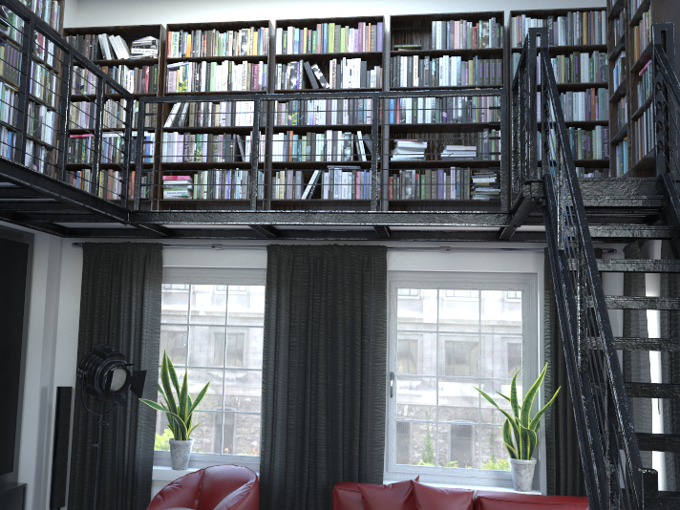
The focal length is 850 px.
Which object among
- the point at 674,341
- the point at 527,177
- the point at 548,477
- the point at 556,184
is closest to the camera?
the point at 674,341

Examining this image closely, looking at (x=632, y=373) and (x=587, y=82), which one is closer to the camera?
(x=632, y=373)

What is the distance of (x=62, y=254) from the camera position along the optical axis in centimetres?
693

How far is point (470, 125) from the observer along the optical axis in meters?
6.41

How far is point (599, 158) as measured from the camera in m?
6.25

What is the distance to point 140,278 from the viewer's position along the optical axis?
6.70 metres

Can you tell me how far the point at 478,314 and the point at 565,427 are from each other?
1.02 meters

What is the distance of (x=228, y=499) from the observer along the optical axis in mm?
5833

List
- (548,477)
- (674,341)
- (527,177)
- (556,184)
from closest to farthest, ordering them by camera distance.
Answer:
(674,341) → (556,184) → (527,177) → (548,477)

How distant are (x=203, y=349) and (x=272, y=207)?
4.29 ft

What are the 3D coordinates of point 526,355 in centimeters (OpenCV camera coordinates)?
(140, 76, 654)

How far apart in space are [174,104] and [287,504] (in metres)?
3.31

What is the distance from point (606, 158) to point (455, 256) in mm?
1304

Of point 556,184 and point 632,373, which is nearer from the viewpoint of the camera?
point 556,184

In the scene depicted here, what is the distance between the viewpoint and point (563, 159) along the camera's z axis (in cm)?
373

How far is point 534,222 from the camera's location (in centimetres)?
560

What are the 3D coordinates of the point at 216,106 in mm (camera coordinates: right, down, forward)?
(-980, -1177, 6622)

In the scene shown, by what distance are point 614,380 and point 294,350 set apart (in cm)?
401

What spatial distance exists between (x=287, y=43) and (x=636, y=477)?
4925 millimetres

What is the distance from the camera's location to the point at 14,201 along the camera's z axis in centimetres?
543

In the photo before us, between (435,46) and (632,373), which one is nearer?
(632,373)

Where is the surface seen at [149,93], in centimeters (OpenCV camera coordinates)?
(-153, -130, 667)

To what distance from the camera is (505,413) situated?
6.34 m
